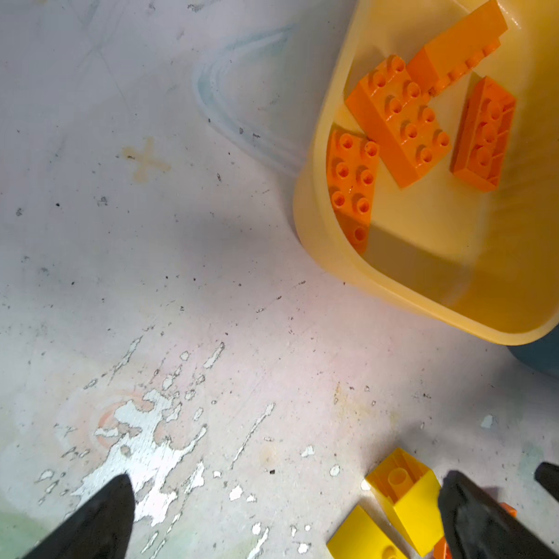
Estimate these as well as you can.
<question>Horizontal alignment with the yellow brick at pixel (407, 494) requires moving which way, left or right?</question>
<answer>right</answer>
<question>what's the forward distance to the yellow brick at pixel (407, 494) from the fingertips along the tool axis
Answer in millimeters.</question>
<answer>57</answer>
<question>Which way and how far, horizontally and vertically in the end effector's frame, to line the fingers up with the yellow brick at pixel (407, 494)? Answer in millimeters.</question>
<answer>73 right and 91 down</answer>
